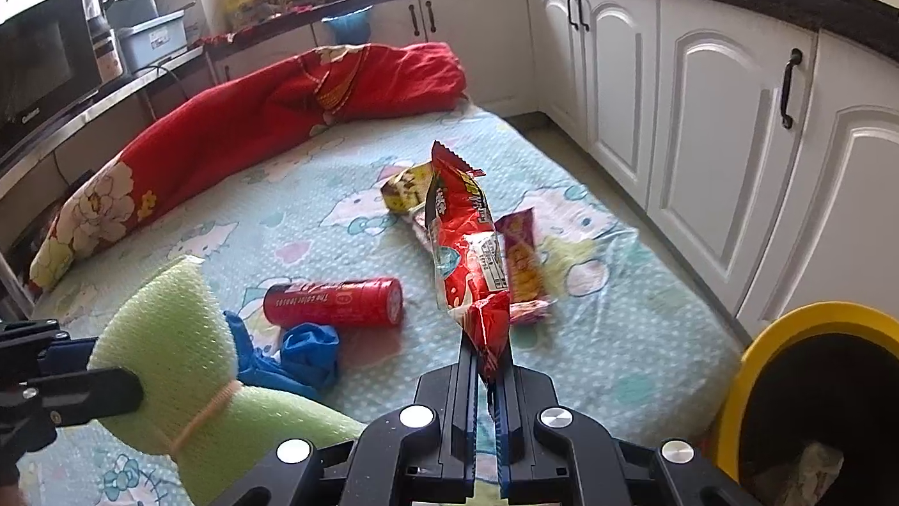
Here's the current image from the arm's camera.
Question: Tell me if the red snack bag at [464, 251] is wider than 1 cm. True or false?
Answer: True

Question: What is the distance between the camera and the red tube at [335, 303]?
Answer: 22 cm

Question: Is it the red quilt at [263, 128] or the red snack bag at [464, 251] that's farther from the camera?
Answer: The red quilt

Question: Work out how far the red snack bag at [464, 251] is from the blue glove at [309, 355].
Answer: 12 cm

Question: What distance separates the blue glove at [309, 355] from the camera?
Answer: 19 cm

